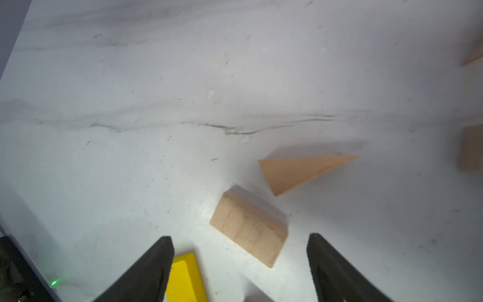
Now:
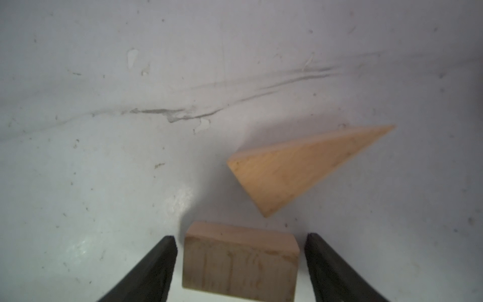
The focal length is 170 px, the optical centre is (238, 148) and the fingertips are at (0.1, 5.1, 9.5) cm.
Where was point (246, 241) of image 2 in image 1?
[257, 214]
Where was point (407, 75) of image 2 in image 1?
[387, 127]
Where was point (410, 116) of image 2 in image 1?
[387, 154]
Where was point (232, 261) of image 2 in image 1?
[244, 221]
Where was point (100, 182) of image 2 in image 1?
[177, 163]
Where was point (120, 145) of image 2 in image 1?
[193, 143]
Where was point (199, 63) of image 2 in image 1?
[249, 102]
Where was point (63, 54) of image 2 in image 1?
[173, 87]
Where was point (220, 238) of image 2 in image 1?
[242, 204]
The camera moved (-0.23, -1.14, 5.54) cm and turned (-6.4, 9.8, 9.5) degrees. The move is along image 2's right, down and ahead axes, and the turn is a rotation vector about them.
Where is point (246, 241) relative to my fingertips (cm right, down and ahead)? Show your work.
Match in image 1: (257, 214)
Lens distortion: small
Without the rotation = (257, 214) rotated by (6.4, -9.8, -9.5) degrees = (236, 191)
Shift in y = 191 - 241 = -50 px
Pixels from centre = 191 - 148 = 43 px
Depth = (focal length × move down - pixels from centre × move ahead) / shift = (170 × (-1.14) - 43 × 5.54) / (-50) = (-193.8 - 238.22) / (-50) = -432.02 / (-50) = 8.6 cm
Right of the camera ≈ 0.4 cm
Down from the camera ≈ 4.4 cm
From the fingertips = (right, down, depth) - fingertips = (0.4, 4.4, 8.6) - (0.1, 5.1, 9.5) = (0.3, -0.7, -0.9) cm
Would closing now pinch that exact spot? yes
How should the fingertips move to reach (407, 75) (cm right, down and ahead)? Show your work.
Match in image 1: (387, 127)
Lens distortion: small
Without the rotation = (387, 127) rotated by (6.4, -9.8, -9.5) degrees = (339, 91)
Shift in x = 339 - 407 = -68 px
Pixels from centre = 339 - 238 = 101 px
Depth = (focal length × move right - pixels from centre × move ahead) / shift = (170 × (-0.23) - 101 × 5.54) / (-68) = (-39.1 - 559.54) / (-68) = -598.64 / (-68) = 8.8 cm
Right of the camera ≈ 8.8 cm
Down from the camera ≈ -3.5 cm
From the fingertips = (right, down, depth) - fingertips = (8.8, -3.5, 8.8) - (0.1, 5.1, 9.5) = (8.7, -8.6, -0.7) cm
Would closing now pinch that exact spot? no
